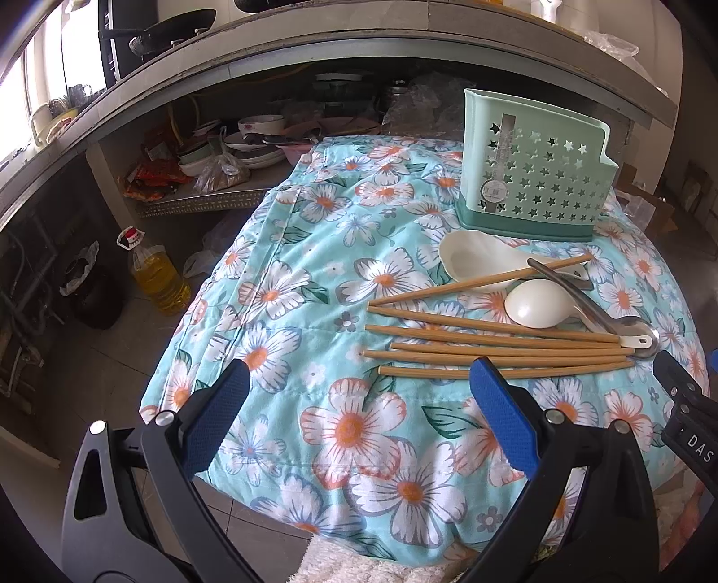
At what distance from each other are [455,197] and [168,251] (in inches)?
39.32

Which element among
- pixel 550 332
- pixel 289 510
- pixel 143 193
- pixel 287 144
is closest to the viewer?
pixel 289 510

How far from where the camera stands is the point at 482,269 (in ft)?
0.744

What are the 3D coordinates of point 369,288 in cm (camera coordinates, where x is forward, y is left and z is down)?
(22.3, -0.8, 0.2)

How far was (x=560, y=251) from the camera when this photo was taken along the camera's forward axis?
23.4 centimetres

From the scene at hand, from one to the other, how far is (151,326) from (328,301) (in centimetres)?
95.1

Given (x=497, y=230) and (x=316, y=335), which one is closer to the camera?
(x=316, y=335)

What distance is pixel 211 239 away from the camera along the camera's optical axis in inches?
39.30

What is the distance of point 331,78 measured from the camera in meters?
0.649

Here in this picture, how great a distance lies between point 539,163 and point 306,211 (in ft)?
0.803

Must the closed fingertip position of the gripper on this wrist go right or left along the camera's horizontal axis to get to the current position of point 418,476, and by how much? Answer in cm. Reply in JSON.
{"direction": "right", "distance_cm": 3.3}

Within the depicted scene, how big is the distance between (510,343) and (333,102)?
32.60 inches

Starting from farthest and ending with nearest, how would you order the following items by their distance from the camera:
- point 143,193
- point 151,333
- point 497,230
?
point 151,333 → point 143,193 → point 497,230

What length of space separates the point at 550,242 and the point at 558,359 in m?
0.144

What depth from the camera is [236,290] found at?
23.4 centimetres

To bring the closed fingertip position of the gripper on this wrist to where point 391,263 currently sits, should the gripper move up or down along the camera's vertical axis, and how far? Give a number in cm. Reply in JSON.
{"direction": "up", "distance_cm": 5.5}

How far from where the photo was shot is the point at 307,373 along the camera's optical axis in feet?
0.580

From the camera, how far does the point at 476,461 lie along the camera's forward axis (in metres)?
0.128

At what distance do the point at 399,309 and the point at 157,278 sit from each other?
87.3 cm

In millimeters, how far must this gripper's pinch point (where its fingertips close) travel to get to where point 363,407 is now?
51

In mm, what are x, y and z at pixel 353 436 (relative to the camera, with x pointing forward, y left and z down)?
(146, 4, 90)

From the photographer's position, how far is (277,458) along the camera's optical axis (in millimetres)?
138

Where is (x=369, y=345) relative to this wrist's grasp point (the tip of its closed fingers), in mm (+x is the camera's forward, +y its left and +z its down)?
(60, -6, 7)

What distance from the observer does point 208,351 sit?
19.3cm

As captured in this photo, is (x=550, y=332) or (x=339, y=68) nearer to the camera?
(x=550, y=332)

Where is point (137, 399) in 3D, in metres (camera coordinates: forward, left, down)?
(0.594, 0.699, 0.358)

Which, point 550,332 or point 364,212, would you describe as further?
point 364,212
